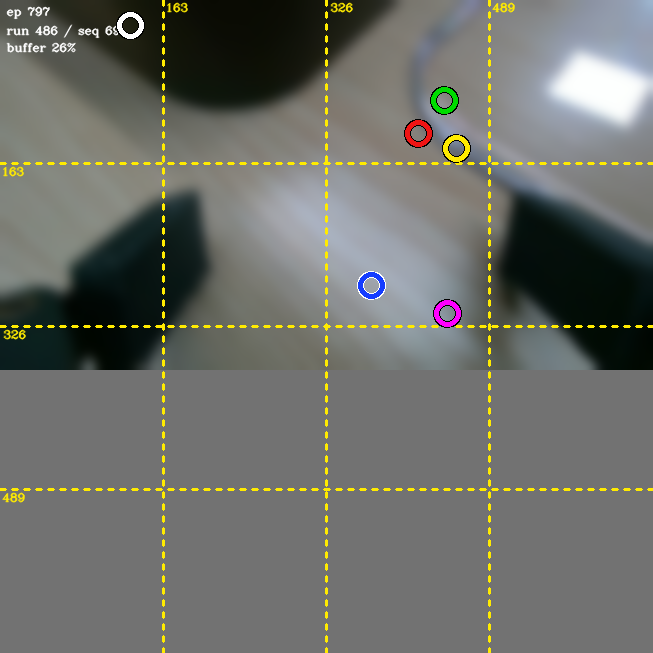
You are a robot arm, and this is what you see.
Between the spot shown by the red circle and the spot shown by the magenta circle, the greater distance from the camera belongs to the spot shown by the red circle.
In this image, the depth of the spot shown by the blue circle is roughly 12.0 centimetres.
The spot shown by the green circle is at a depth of 15.4 centimetres.
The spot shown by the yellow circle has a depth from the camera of 14.2 centimetres.
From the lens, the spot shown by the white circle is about 12.8 centimetres away.
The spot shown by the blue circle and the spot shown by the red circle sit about 7.0 centimetres from each other.
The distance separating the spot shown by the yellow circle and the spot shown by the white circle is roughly 13.9 centimetres.
